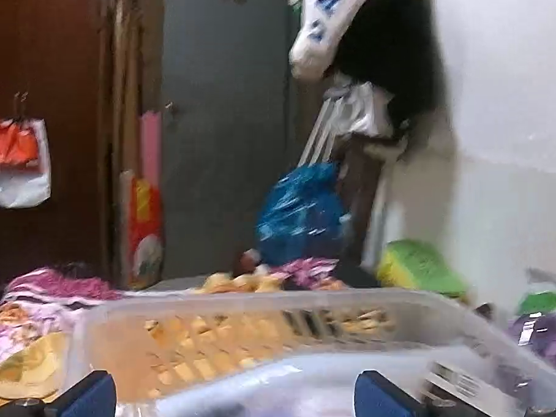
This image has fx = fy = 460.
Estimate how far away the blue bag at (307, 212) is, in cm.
164.5
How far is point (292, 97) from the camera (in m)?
2.461
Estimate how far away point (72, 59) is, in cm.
188.9
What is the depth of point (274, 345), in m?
0.322
